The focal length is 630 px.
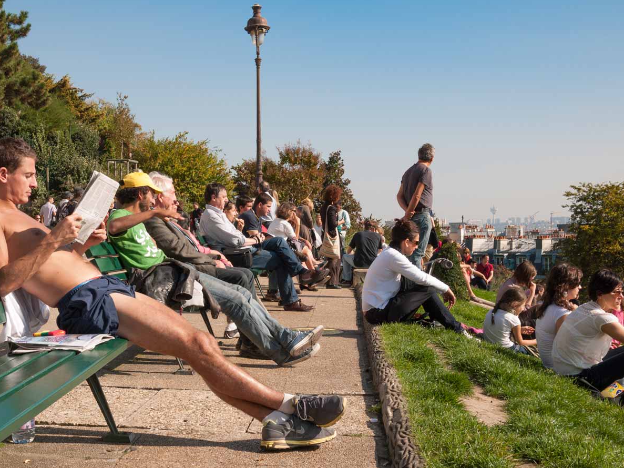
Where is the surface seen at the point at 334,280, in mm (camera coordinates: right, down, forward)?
(415, 862, 11687)

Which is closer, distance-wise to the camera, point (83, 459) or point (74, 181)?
point (83, 459)

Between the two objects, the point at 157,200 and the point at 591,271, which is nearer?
the point at 157,200

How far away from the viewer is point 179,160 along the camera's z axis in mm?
36247

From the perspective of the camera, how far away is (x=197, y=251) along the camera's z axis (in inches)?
220

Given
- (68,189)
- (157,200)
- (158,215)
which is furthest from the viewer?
(68,189)

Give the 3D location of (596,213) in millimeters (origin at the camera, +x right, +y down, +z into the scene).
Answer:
(21503, -1571, 48743)

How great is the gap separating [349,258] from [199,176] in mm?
26057

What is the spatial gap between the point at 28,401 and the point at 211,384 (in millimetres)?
1029

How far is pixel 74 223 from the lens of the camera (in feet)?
10.1

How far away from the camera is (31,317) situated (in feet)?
11.5

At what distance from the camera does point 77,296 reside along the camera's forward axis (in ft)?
10.3

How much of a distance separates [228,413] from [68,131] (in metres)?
33.7

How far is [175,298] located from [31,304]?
1.18 metres

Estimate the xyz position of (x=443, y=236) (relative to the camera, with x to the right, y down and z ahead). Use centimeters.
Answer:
(319, 7, 1545)

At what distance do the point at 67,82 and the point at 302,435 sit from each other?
1877 inches

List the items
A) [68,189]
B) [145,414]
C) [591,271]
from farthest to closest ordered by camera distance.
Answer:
[591,271] → [68,189] → [145,414]

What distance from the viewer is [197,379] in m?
4.51

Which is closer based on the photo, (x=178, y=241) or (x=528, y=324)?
(x=178, y=241)

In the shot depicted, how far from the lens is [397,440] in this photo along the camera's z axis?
3.06 meters

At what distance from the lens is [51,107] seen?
3415 centimetres

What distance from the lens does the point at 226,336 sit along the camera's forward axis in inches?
242

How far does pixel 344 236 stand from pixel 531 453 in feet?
34.0
